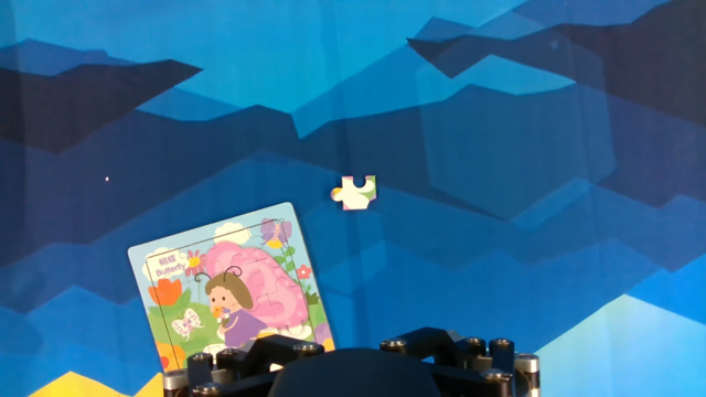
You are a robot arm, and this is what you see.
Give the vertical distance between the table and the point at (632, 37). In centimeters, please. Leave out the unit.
0.0
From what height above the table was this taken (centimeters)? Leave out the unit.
44.8
